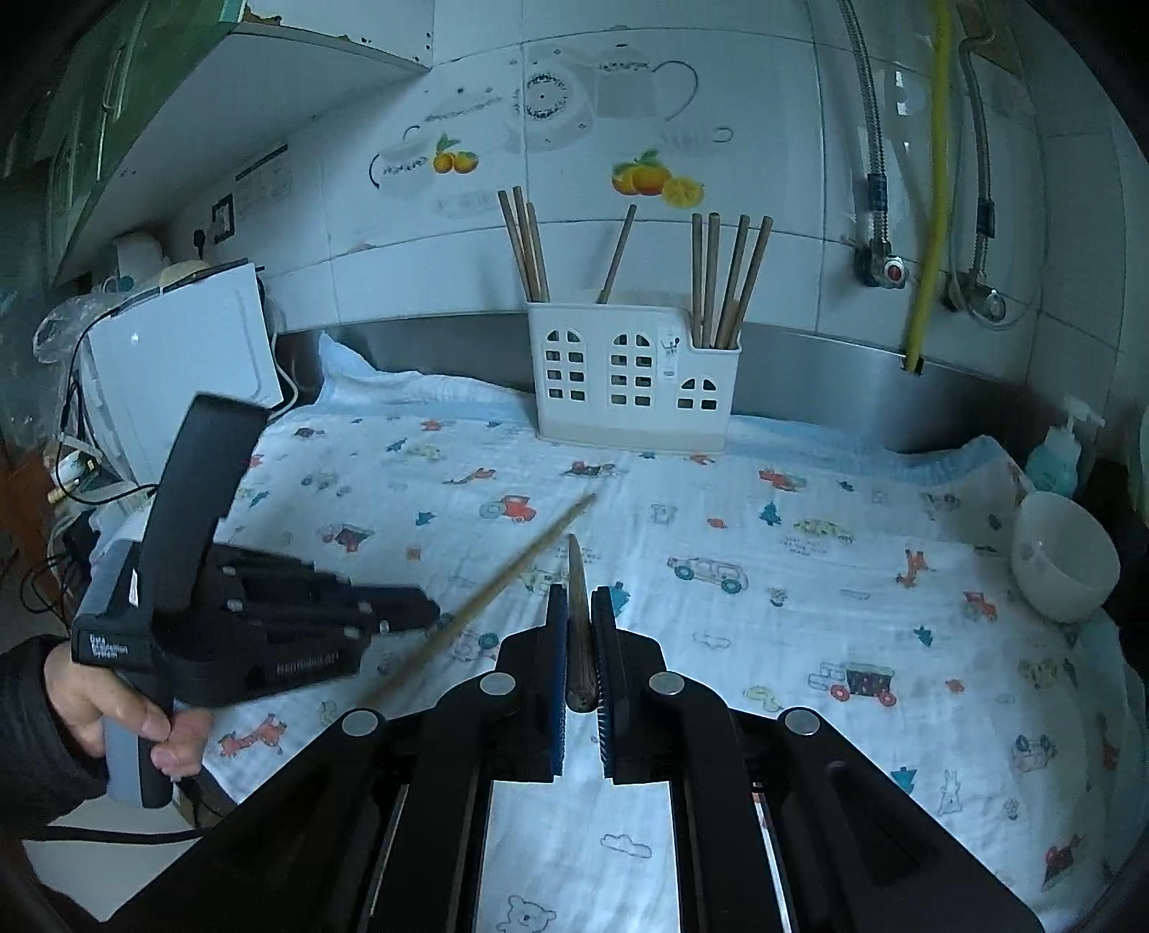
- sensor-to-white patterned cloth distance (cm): 27.0
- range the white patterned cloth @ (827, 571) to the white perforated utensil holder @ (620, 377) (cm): 23.9
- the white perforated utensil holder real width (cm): 18.7
